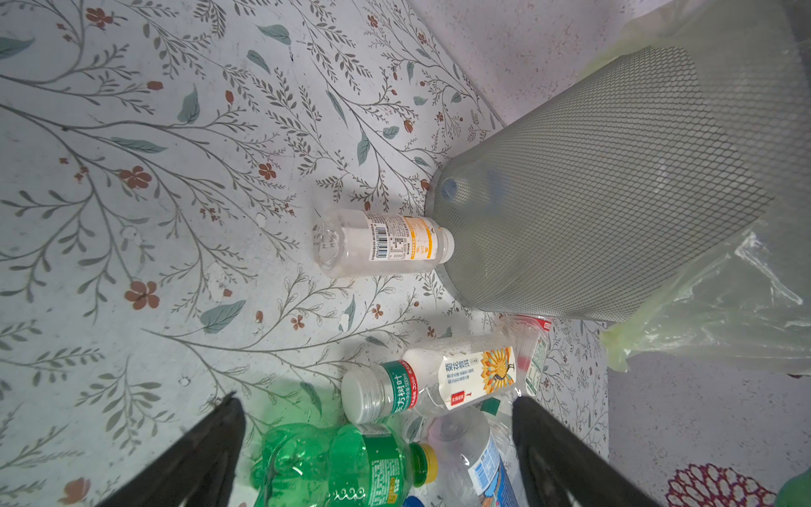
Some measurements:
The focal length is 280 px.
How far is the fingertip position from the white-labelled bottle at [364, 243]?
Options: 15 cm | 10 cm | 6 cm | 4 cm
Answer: 15 cm
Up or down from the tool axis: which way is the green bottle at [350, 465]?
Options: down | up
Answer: down
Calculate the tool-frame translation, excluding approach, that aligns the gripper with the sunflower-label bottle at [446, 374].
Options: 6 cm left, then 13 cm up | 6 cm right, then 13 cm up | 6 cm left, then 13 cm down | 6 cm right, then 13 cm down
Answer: 6 cm right, then 13 cm down
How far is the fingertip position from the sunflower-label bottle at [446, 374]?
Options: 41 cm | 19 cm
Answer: 19 cm
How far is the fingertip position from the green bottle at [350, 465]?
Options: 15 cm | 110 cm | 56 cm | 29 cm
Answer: 15 cm
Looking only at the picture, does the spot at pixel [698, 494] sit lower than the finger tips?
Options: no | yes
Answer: yes
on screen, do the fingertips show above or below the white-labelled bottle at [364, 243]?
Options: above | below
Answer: below
